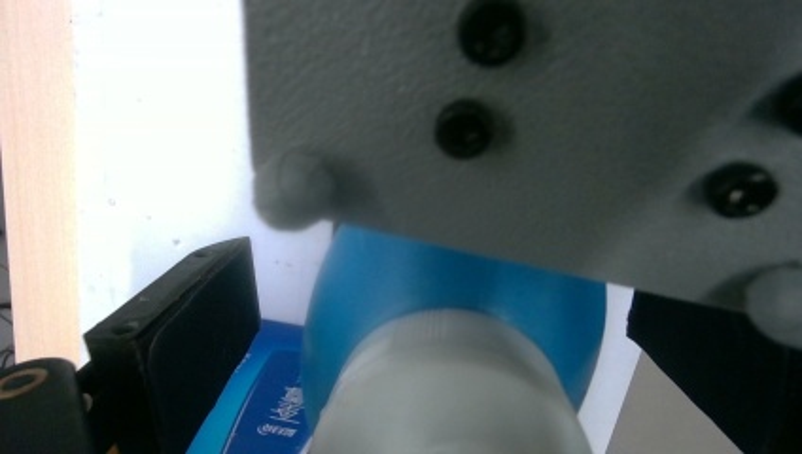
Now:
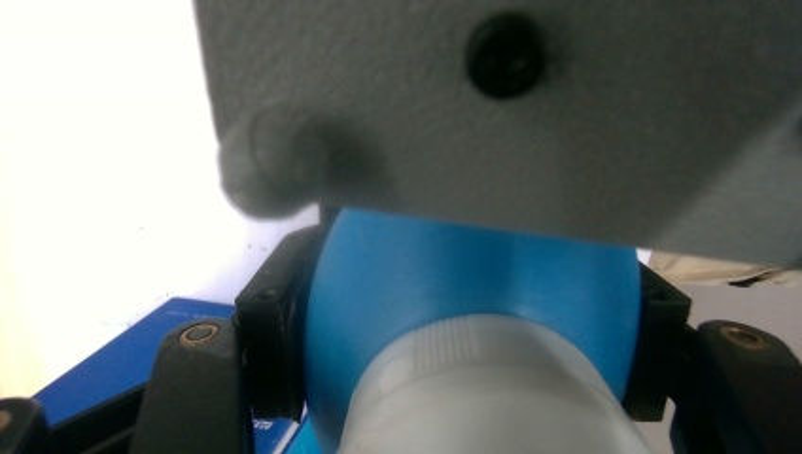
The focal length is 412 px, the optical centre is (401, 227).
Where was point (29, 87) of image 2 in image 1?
[84, 111]
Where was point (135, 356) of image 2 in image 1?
hidden
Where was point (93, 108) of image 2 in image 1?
[138, 130]
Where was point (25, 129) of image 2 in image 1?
[77, 148]
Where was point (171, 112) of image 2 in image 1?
[208, 135]
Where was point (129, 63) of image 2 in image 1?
[174, 90]
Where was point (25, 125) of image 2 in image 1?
[77, 144]
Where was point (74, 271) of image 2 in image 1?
[109, 280]
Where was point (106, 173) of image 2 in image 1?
[146, 189]
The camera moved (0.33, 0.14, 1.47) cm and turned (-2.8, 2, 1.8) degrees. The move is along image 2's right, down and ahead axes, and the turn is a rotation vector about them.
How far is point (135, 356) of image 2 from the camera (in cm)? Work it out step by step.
Match in image 1: hidden, so can't triangulate
Depth by eye ≈ 27.0 cm
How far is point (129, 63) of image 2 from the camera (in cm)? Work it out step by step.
Match in image 1: (174, 90)
Lens distortion: small
Corrected for the turn = (174, 90) rotated by (2.8, -2, -1.8) degrees = (146, 72)
Shift in x = 146 - 129 = 17 px
Pixels from centre = 146 - 401 = -255 px
Depth = (focal length × move right - pixels from centre × move ahead) / shift = (412 × 0.33 - (-255) × 1.47) / 17 = (135.96 - (-374.85)) / 17 = 510.81 / 17 = 30.0 cm
